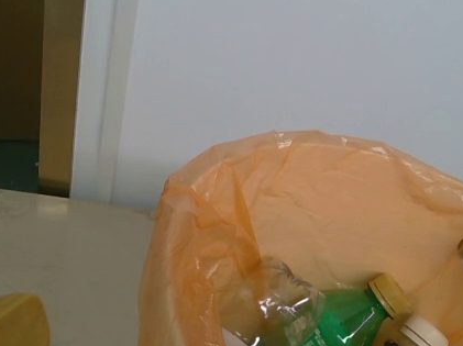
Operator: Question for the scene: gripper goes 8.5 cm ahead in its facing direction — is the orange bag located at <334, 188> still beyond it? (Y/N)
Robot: Y.
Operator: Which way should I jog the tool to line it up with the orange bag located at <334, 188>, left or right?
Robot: Hmm, right.
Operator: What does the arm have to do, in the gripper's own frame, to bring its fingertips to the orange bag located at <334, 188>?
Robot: You'd move 5.9 cm to the right, 9.2 cm down and 20.6 cm forward.
